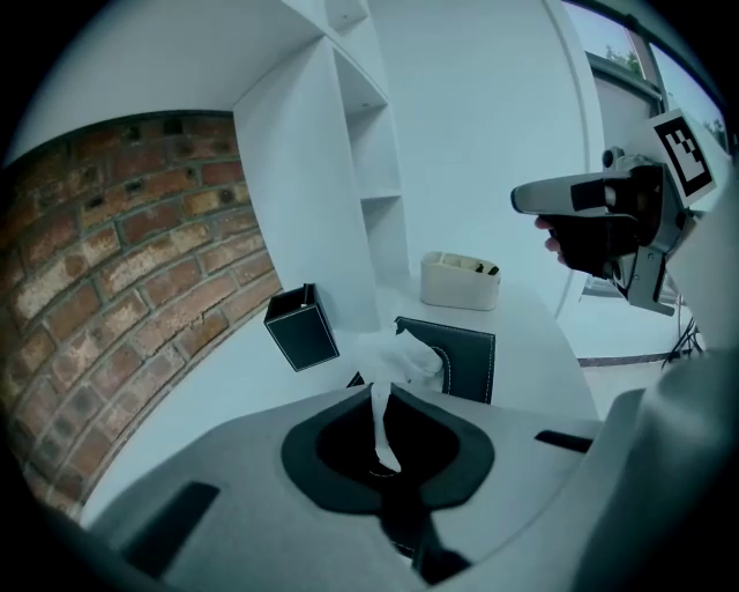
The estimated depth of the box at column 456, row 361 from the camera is 0.157 meters.
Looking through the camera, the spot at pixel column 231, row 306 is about 0.325 meters away.
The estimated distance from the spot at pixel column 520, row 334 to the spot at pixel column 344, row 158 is 0.410 meters.
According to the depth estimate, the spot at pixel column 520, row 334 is 0.270 meters from the camera.
